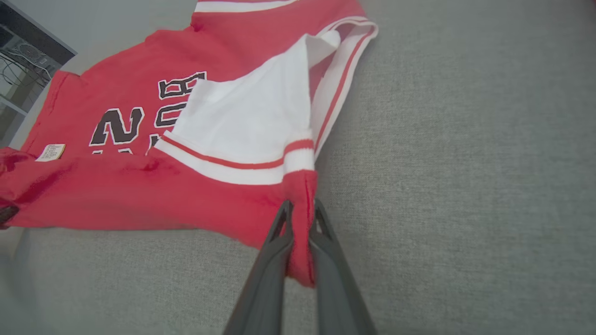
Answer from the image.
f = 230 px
Q1. Which of pixel <373, 127> or pixel <157, 132> is the shorter distance from the camera?
A1. Pixel <373, 127>

Q2. Give me the depth of the folded white sleeve @ <251, 117>. (in millimeters) No need to be exact.
A2. Approximately 145 millimetres

Q3. Which one is more distant from the lens: pixel <379, 112> or pixel <162, 85>?
A3. Pixel <162, 85>

Q4. What's the distance from my viewpoint to pixel <368, 176>? (in millimeters) No need to be exact.
A4. Approximately 125 millimetres

